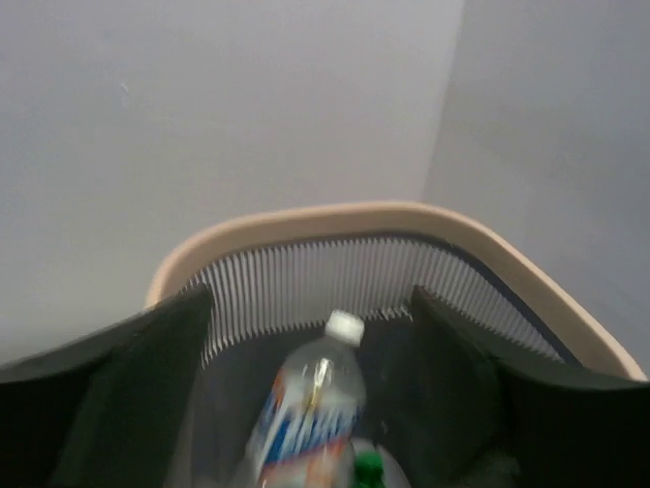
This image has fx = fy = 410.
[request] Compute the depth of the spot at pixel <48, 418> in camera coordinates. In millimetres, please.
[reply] 62 mm
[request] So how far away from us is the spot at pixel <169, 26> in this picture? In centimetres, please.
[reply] 43.4 cm
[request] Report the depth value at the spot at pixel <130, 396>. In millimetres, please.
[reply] 88 mm
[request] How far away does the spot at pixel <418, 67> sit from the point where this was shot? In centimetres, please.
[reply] 54.8 cm
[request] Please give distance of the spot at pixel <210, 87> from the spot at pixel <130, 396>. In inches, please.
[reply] 17.9 in
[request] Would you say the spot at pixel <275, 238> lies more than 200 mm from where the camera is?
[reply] yes
